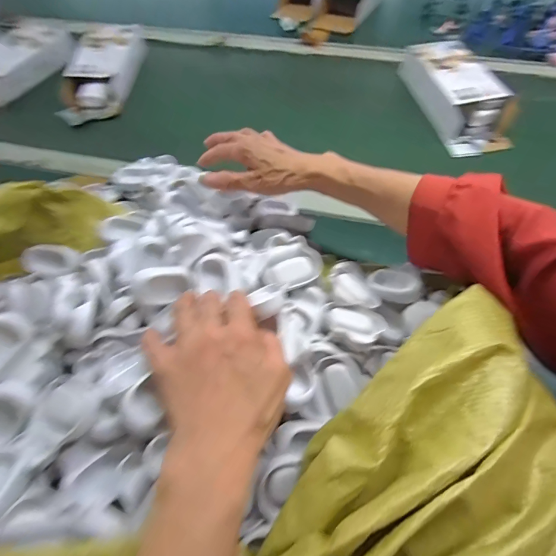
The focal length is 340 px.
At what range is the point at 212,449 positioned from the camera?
20.9 centimetres

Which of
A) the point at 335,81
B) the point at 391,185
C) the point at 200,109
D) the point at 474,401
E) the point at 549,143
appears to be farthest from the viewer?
the point at 200,109

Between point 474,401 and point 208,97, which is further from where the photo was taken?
point 208,97

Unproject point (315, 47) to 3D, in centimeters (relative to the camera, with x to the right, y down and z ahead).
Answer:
(8.0, -49.9, 73.5)

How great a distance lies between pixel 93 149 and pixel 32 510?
2.397 feet

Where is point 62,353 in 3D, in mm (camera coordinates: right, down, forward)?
(-203, 72, 321)

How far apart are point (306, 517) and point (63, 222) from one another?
422mm

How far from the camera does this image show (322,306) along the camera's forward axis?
36.2 cm

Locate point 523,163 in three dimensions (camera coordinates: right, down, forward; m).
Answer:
(0.402, -0.188, 0.558)

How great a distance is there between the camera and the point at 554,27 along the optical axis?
68.4 cm

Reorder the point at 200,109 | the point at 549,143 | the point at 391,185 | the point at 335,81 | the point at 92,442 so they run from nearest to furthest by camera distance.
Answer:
the point at 92,442, the point at 391,185, the point at 549,143, the point at 335,81, the point at 200,109

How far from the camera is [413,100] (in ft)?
2.087

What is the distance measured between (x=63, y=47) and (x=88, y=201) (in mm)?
506

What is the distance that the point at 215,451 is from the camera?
20.9 cm

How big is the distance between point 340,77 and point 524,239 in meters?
0.519

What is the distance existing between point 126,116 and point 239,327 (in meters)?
0.679

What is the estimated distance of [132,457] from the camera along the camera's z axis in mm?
258

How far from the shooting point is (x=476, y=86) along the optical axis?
0.568 meters

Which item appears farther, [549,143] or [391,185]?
[549,143]

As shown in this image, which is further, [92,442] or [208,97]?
[208,97]

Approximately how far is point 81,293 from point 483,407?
13.38 inches

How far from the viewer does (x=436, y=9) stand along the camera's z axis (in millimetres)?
779

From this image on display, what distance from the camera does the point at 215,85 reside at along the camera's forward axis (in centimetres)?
69.7
